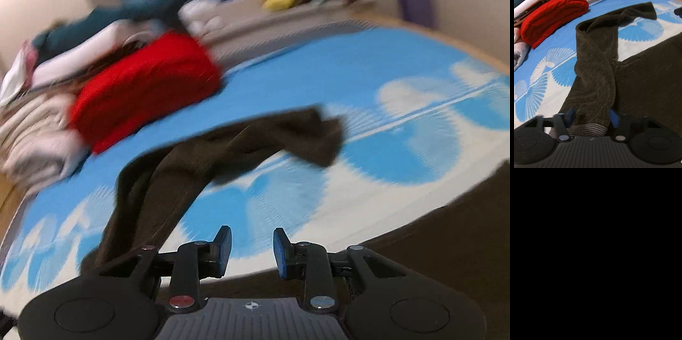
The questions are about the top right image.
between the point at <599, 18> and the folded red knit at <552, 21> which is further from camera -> the folded red knit at <552, 21>
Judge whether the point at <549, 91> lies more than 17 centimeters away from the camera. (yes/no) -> yes
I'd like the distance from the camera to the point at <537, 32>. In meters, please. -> ~0.535 meters
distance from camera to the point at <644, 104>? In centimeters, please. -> ~17.9 centimeters
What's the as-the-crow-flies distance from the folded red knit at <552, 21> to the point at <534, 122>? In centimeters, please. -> ~74.4 centimeters
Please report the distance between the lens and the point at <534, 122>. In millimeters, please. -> ~73 millimeters
